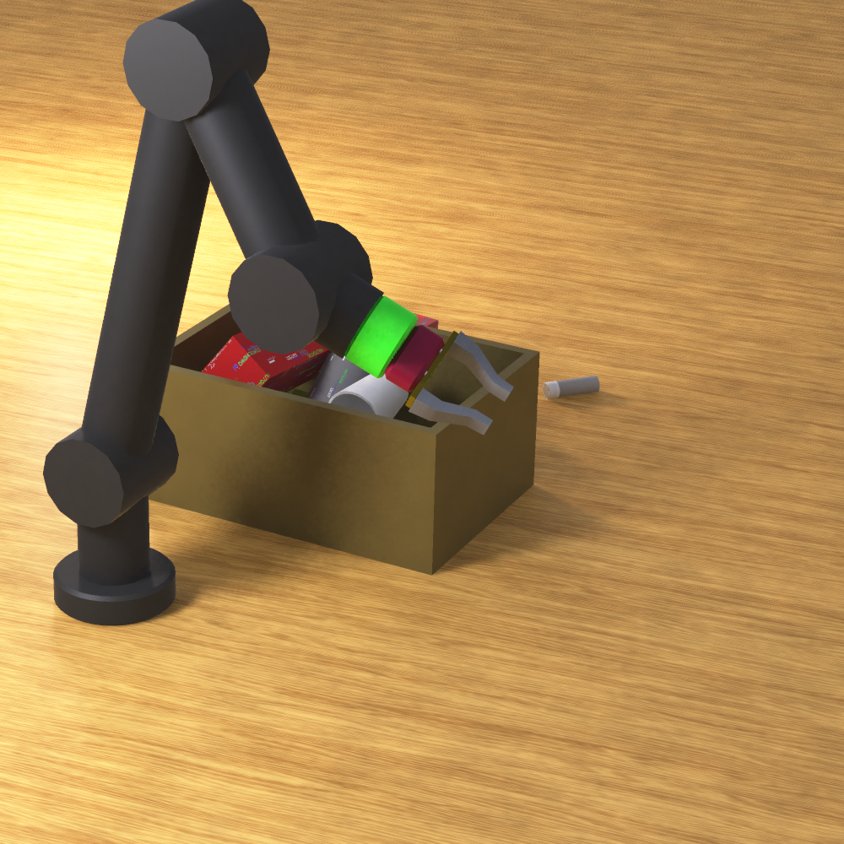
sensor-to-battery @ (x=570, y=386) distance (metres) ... 3.34
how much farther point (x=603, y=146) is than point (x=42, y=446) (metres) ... 1.05
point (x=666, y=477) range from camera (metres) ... 3.15
